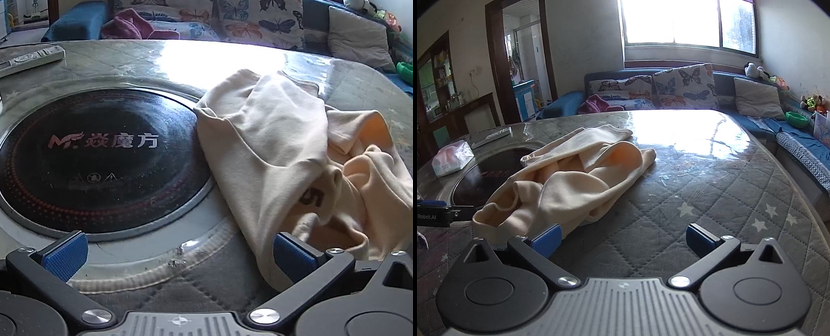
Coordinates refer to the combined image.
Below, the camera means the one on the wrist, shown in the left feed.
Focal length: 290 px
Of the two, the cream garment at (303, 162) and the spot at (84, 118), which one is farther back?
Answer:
The spot at (84, 118)
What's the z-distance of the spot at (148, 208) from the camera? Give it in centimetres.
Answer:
21.8 cm
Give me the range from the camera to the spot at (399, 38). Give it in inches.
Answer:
73.9 in
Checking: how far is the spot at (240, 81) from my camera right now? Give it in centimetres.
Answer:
37.7 cm
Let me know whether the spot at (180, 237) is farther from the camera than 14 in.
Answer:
No
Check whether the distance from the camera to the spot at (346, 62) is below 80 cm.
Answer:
Yes
